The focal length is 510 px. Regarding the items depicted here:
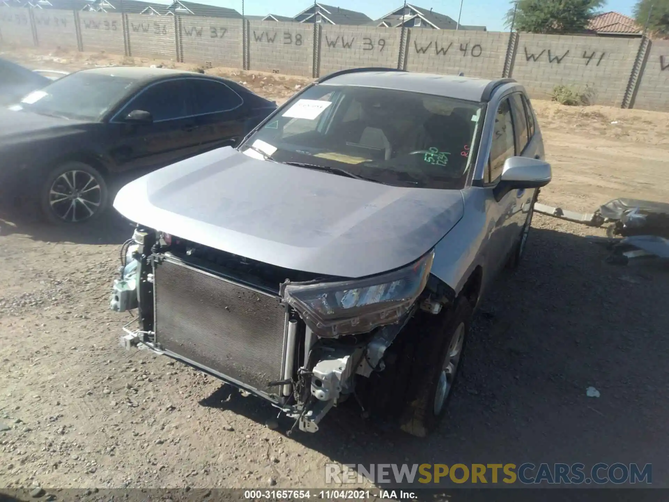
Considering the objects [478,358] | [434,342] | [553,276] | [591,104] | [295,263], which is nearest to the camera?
[295,263]

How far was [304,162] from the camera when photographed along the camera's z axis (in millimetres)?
3369

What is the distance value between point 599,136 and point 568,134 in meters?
0.89

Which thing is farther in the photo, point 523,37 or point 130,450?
point 523,37

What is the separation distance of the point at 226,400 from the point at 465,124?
2.40m

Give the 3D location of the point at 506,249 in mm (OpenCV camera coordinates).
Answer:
(1388, -15, 4105)

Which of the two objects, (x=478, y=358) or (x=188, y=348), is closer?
(x=188, y=348)

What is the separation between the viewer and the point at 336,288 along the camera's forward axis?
220cm

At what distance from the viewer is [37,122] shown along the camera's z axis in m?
5.43

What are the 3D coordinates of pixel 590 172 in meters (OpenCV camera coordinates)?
(5.28, -1.63, 10.50)

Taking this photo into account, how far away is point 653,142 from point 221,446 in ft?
51.5

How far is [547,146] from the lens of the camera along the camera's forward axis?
515 inches

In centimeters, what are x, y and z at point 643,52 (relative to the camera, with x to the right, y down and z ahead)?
(1132, -726, 1861)

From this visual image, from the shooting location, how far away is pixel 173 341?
276cm

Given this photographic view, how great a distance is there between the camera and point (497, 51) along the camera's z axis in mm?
21250

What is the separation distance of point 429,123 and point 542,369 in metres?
1.95

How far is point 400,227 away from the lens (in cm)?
253

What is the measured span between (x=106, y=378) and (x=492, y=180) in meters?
2.78

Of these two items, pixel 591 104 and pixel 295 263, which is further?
pixel 591 104

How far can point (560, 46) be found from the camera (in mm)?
19922

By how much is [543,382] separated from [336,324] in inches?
82.7

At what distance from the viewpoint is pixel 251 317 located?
7.99ft

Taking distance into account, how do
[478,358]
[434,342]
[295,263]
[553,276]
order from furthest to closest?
[553,276] > [478,358] > [434,342] > [295,263]
